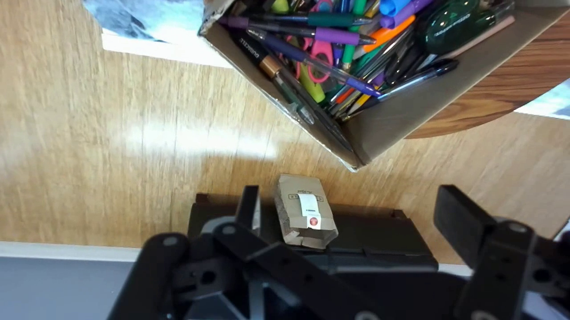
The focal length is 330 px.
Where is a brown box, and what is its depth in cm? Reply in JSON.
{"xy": [307, 225], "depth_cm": 141.8}
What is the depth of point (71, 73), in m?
1.27
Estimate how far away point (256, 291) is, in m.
0.10
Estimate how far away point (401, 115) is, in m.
0.33
